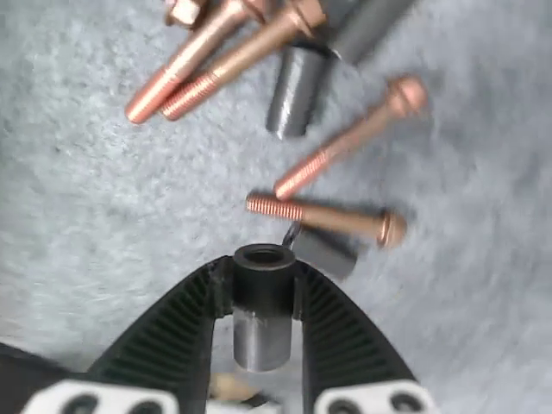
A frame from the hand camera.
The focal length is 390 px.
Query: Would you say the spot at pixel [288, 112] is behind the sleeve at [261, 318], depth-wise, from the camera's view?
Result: Yes
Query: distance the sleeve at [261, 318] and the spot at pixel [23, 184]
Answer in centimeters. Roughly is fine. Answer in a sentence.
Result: The direct distance between the sleeve at [261, 318] and the spot at pixel [23, 184] works out to 14 cm.
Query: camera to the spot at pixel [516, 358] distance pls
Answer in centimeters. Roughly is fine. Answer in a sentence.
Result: The range from the camera to the spot at pixel [516, 358] is 24 cm.
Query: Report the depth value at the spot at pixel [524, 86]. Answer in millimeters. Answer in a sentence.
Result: The distance from the camera to the spot at pixel [524, 86] is 160 mm.
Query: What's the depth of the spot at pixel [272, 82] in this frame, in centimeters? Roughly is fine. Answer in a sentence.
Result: Looking through the camera, the spot at pixel [272, 82] is about 16 cm away.
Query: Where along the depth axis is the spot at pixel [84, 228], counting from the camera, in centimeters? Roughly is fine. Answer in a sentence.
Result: The z-distance from the camera to the spot at pixel [84, 228] is 20 cm.
